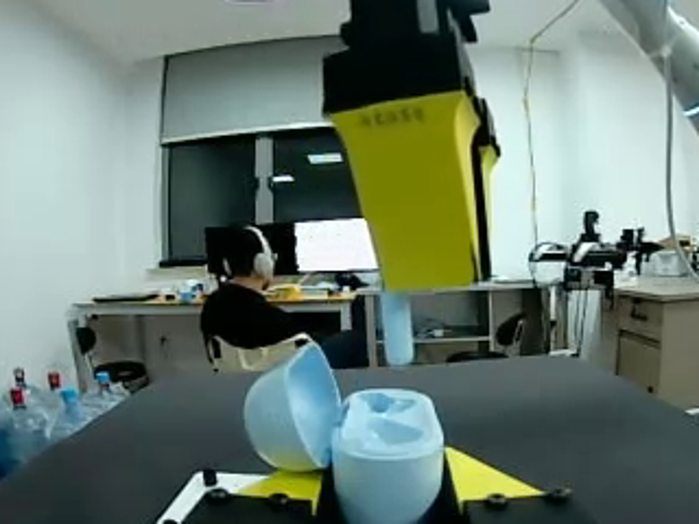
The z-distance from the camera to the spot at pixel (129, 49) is 8.9 ft.
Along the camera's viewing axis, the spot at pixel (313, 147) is 10.1 ft out.
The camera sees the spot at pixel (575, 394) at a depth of 1.6 ft.
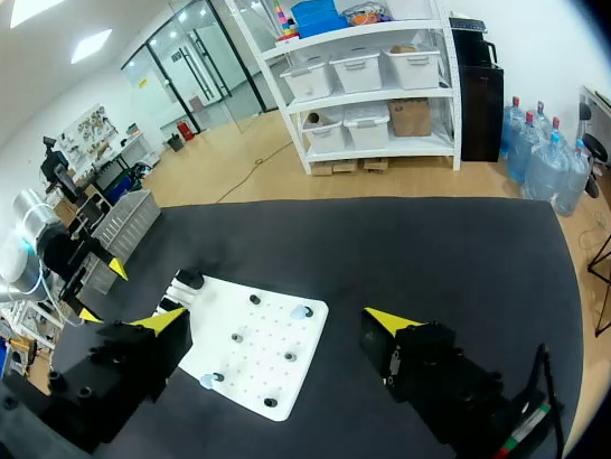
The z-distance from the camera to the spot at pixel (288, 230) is 1.3 ft.
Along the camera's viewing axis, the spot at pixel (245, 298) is 1.1 ft out.
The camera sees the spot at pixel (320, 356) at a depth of 0.8 ft.
